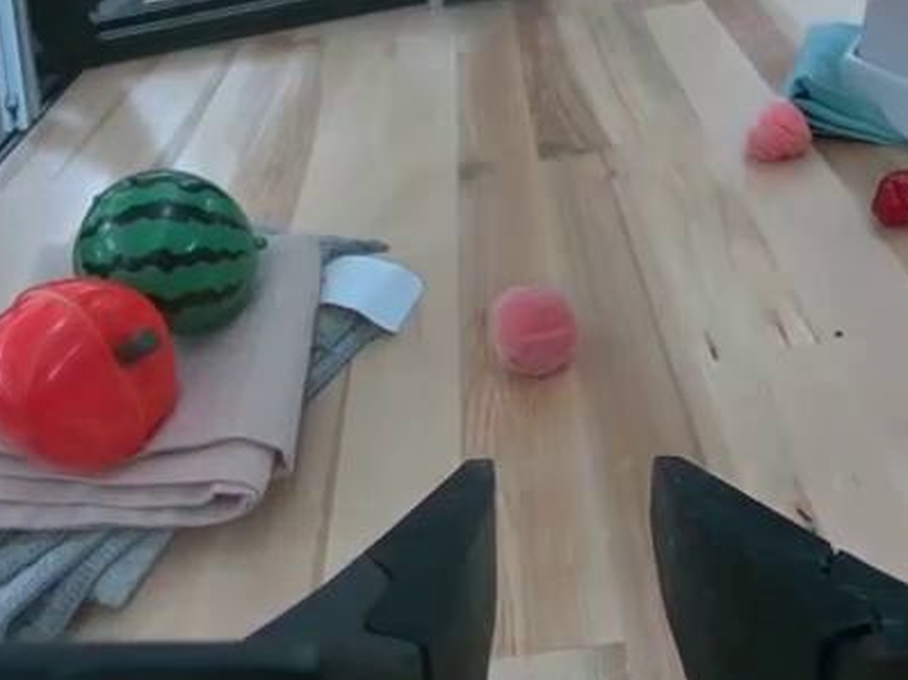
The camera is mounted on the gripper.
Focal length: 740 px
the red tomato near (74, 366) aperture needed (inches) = 2
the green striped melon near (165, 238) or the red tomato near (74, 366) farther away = green striped melon
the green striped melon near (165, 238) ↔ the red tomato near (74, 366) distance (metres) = 0.06
